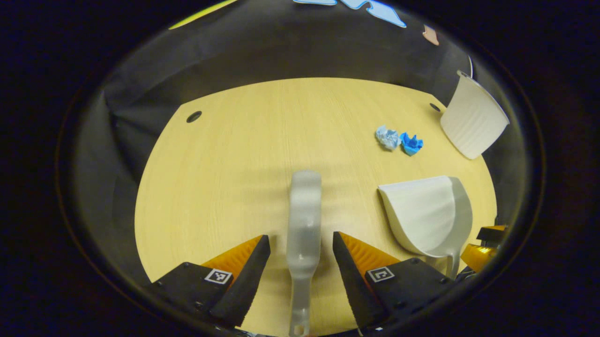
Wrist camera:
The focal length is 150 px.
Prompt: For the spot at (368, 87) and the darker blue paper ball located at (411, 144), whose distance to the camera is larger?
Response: spot at (368, 87)

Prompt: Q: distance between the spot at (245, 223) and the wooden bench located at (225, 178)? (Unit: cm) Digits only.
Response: 9.3

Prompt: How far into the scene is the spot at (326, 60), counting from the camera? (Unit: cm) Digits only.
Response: 31.1

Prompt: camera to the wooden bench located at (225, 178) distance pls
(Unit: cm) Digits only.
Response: 22.5

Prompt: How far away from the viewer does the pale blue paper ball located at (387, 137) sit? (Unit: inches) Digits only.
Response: 9.6

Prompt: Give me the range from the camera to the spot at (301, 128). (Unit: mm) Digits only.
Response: 284

